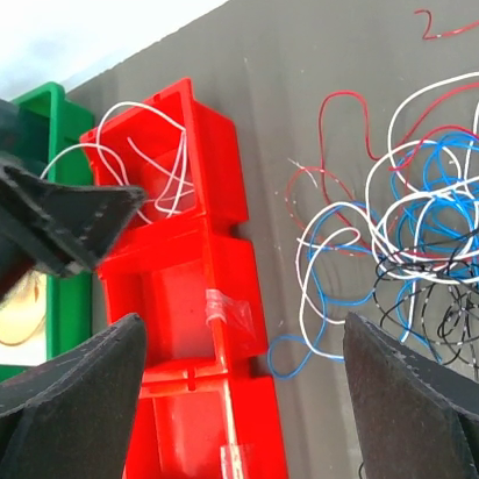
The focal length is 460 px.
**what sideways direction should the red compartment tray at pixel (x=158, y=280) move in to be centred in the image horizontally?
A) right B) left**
A) right

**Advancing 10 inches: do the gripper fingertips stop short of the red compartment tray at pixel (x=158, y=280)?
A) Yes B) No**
B) No

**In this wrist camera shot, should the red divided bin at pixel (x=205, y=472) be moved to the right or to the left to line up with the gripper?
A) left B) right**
B) right

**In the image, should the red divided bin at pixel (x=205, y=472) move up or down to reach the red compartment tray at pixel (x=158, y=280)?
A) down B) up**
B) up

